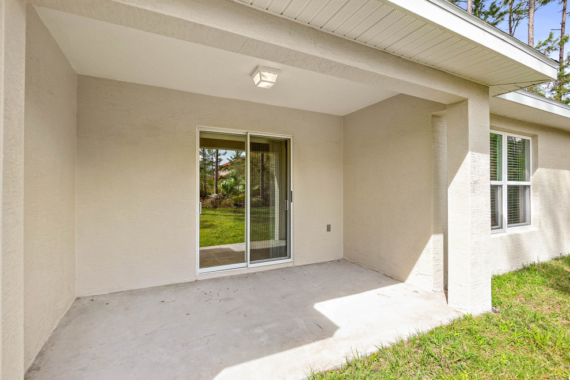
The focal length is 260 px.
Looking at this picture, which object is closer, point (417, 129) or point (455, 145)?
point (455, 145)

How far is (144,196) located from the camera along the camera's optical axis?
3.38 meters

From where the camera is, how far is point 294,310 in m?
2.81

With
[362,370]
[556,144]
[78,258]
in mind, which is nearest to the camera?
[362,370]

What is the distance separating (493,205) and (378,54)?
3244 millimetres

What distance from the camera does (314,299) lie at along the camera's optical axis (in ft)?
10.1

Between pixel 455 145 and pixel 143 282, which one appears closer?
pixel 455 145

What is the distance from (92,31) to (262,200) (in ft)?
9.33

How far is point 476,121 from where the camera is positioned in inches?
107

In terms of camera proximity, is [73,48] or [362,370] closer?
[362,370]

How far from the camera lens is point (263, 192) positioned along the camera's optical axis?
4.25 metres

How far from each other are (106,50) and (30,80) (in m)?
0.82

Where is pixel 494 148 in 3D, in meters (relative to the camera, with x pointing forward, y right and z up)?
(3.90, 3.17, 0.62)

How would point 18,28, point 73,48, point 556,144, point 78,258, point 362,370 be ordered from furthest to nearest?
point 556,144, point 78,258, point 73,48, point 362,370, point 18,28

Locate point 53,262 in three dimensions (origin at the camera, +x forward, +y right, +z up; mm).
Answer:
(2395, -2150, -676)

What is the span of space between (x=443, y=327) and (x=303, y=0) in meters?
2.89

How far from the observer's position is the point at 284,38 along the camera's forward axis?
1742 mm

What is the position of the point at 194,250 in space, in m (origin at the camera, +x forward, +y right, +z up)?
(3.66, -1.28, -0.85)

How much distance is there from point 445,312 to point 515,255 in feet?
7.67

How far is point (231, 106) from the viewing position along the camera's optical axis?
3896 millimetres

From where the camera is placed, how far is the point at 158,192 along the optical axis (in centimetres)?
346

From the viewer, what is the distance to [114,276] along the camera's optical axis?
3.22 meters

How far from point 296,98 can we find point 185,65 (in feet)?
5.35
